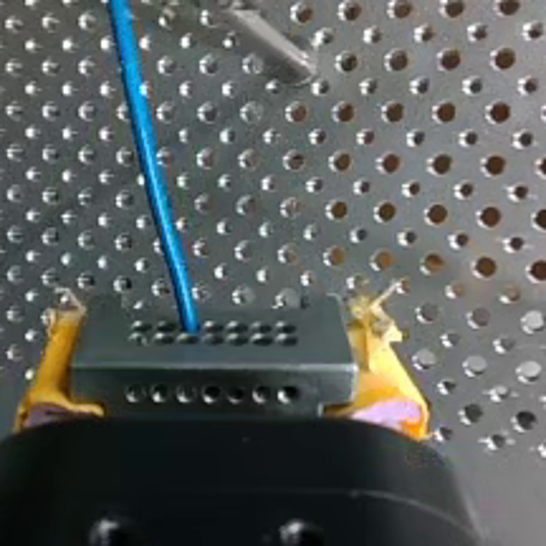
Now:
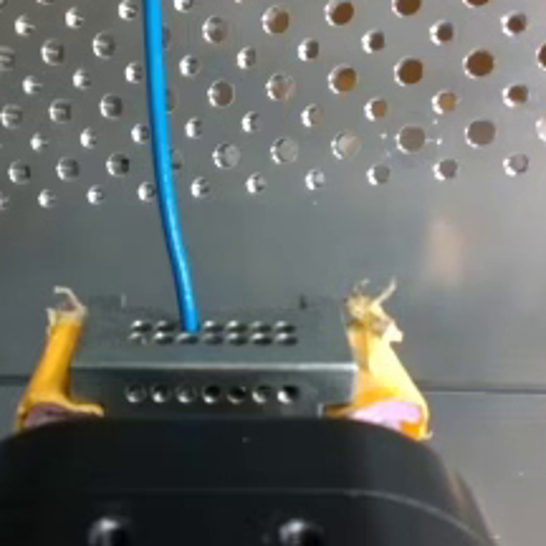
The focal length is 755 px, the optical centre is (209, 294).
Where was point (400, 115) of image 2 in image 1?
hidden
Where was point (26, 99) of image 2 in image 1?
hidden
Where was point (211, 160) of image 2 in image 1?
hidden
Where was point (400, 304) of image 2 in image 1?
hidden
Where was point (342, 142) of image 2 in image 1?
hidden
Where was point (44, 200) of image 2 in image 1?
hidden
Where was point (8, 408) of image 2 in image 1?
hidden
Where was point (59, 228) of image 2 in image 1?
hidden
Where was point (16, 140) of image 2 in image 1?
hidden
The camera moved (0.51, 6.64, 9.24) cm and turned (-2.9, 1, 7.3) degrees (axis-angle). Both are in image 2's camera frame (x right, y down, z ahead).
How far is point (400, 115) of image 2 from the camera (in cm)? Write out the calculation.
Match in image 1: hidden, so can't triangulate
Estimated depth ≈ 23.7 cm
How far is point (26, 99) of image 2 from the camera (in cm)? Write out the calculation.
Match in image 1: hidden, so can't triangulate
Estimated depth ≈ 27.4 cm
